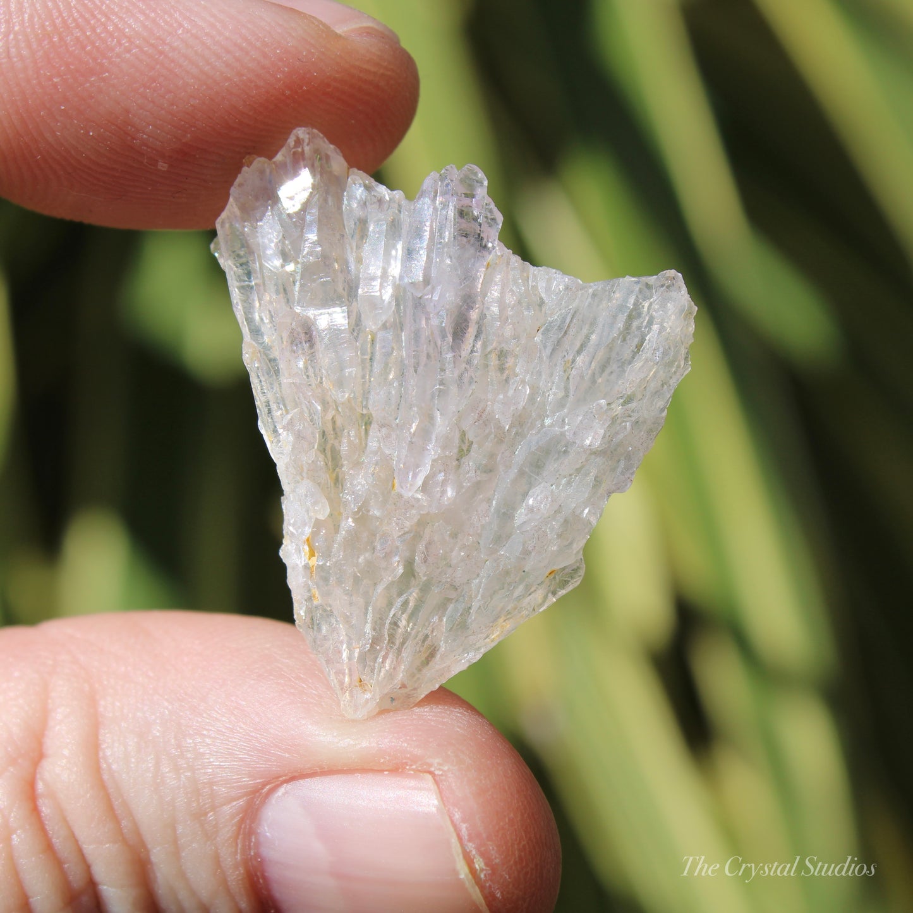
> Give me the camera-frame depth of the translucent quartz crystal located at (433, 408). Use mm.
approximately 90 mm
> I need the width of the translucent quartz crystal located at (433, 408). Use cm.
approximately 2.6 cm
